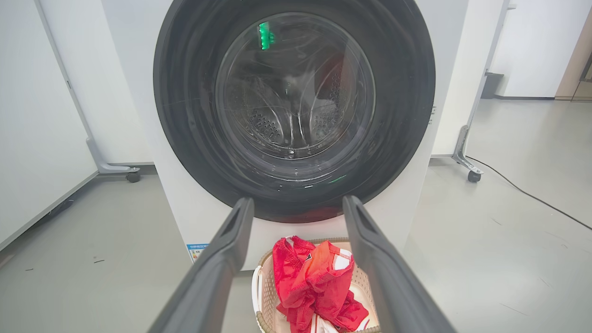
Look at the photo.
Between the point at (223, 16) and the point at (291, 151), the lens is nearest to the point at (223, 16).
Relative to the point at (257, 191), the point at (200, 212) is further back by 73 millimetres.
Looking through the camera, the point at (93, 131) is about 936 millimetres away.
